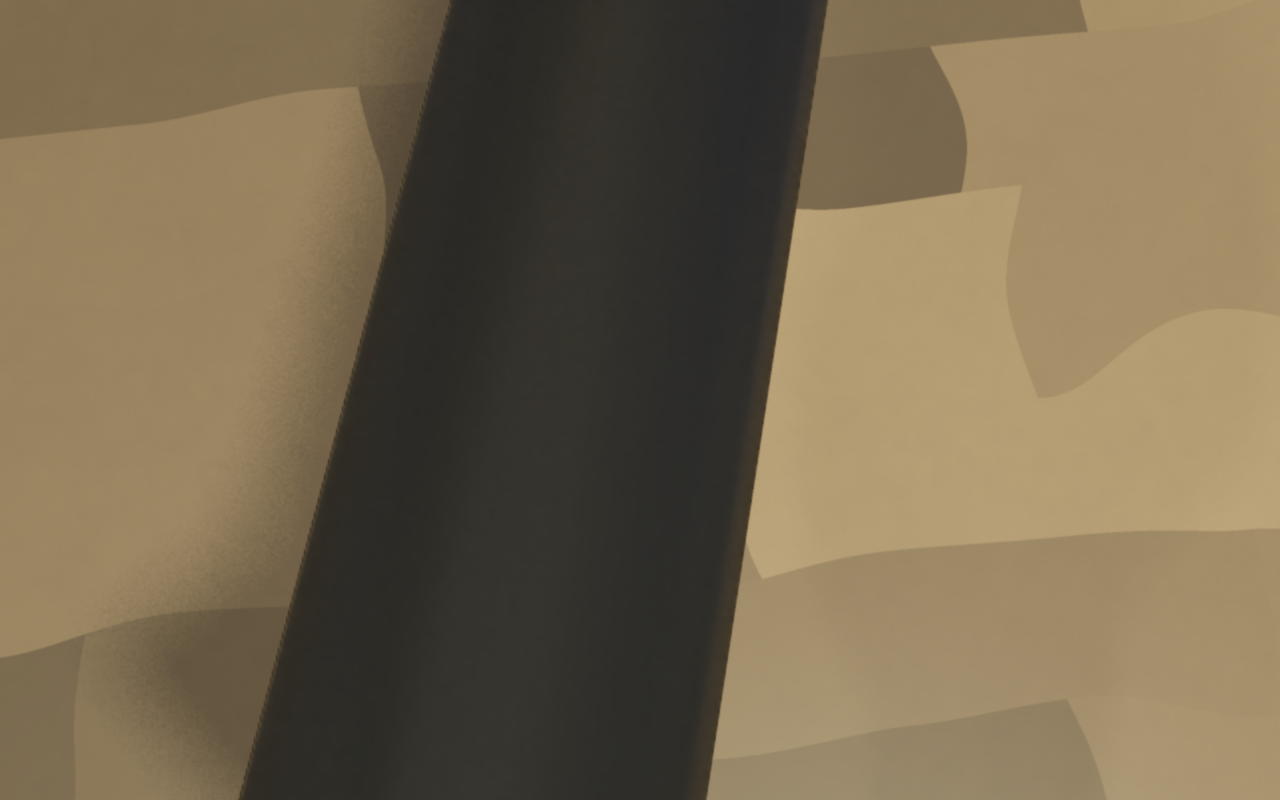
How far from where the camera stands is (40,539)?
46.8 centimetres

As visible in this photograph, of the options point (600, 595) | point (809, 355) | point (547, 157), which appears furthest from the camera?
point (809, 355)

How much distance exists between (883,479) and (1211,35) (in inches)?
4.65

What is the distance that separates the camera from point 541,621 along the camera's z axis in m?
0.187

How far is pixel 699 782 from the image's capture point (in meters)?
0.197

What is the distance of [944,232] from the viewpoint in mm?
478

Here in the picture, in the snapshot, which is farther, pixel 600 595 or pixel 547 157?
pixel 547 157

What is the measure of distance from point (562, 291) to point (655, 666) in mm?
35

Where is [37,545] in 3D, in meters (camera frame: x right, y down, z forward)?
(-0.123, 0.030, 0.467)

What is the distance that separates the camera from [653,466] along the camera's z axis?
0.653 feet

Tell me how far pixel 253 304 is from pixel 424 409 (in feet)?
0.928

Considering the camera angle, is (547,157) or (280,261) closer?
(547,157)

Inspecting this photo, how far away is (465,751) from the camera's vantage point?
0.595 feet

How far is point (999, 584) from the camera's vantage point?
46.6 centimetres

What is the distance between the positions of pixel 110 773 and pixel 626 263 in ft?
0.945

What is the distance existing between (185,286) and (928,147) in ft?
0.517

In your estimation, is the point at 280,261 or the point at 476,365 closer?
the point at 476,365

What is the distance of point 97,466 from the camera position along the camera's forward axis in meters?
0.470

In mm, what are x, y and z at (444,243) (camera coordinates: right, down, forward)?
(-18, -14, 210)

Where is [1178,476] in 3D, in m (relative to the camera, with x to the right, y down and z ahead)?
(0.110, 0.016, 0.470)

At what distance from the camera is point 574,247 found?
207mm

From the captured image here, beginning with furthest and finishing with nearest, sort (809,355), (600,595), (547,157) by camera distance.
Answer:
(809,355), (547,157), (600,595)
